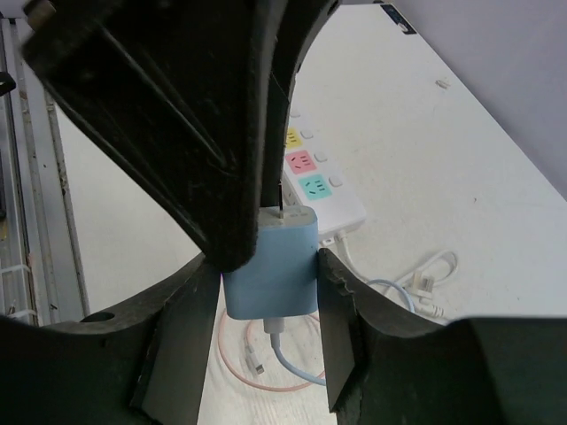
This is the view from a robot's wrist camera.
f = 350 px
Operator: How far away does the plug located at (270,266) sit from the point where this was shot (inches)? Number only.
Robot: 5.5
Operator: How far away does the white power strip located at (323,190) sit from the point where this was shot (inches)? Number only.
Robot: 17.2
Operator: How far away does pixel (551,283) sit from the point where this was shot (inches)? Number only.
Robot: 18.4
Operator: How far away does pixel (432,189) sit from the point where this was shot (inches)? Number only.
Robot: 20.3
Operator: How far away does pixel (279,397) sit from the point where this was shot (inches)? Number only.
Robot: 13.2
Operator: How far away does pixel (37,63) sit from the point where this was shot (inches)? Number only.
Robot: 3.5
